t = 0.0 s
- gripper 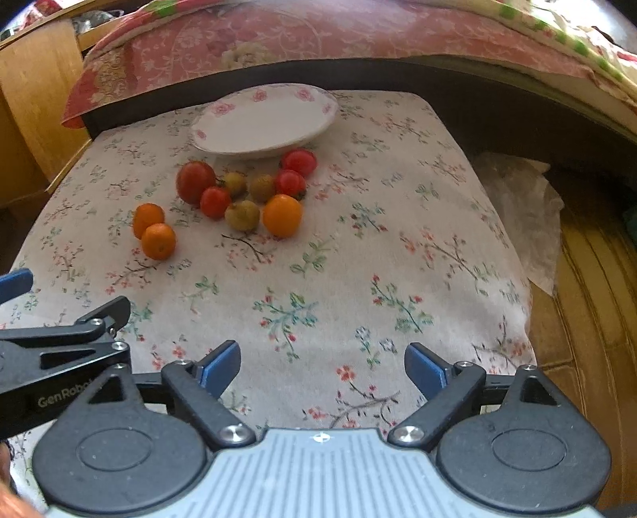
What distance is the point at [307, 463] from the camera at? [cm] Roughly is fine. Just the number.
5
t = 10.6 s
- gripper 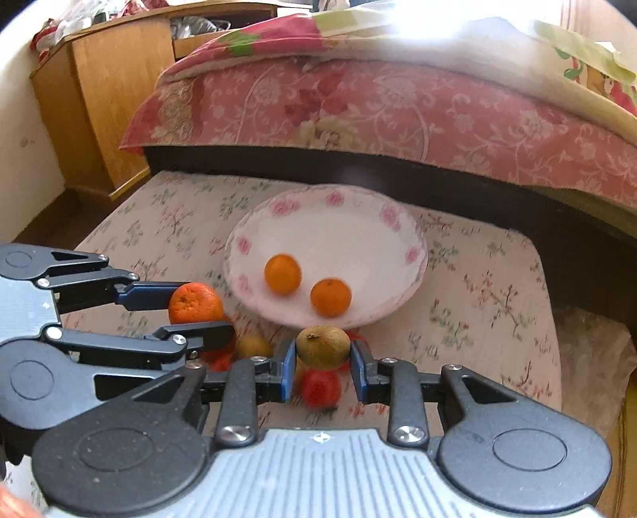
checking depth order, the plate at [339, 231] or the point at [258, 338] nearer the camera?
point at [258, 338]
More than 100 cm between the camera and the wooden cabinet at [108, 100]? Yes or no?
No
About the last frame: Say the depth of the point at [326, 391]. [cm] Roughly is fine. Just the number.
18
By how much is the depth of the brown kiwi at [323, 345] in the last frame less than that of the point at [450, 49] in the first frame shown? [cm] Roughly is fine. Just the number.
19
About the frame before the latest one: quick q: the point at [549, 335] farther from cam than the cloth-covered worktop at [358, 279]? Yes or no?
Yes
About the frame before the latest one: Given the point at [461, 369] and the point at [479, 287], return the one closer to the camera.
point at [461, 369]
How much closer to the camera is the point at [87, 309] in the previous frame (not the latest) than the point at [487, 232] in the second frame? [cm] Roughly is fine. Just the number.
9
